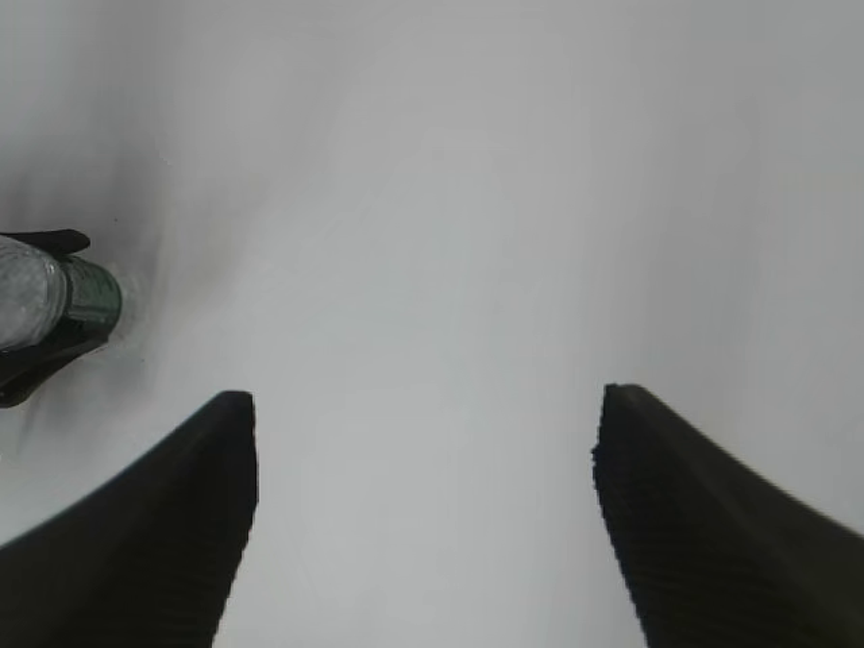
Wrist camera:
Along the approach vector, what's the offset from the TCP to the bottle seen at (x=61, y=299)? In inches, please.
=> 8.7
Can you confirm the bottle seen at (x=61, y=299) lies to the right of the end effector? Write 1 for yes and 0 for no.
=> 0
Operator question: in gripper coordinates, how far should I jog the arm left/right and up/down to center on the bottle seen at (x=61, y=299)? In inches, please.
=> 7.4 to the left, 2.8 down
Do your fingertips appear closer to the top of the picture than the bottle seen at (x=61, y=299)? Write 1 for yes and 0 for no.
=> 0
